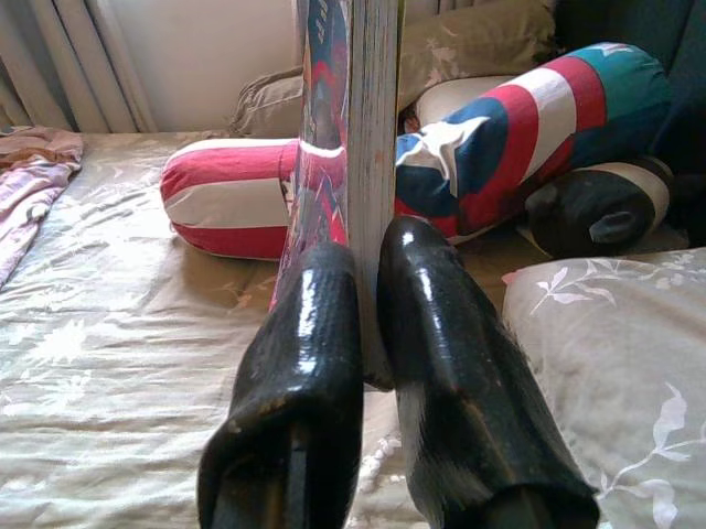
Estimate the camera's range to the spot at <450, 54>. I'd estimate 111.1 centimetres.
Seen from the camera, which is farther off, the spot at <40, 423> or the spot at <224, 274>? Looks like the spot at <224, 274>.
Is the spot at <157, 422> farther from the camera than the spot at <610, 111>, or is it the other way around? the spot at <610, 111>
